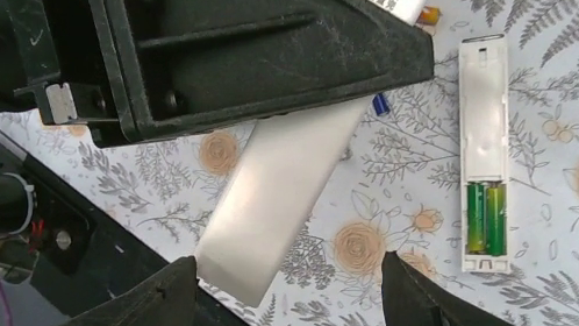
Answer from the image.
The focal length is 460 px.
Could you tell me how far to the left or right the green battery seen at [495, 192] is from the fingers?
12.8 cm right
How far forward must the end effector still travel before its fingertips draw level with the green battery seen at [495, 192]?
11.1 cm
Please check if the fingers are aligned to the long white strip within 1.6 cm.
no
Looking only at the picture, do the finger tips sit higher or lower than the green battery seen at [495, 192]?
lower
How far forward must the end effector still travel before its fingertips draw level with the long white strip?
2.1 cm
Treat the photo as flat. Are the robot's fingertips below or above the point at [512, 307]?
above
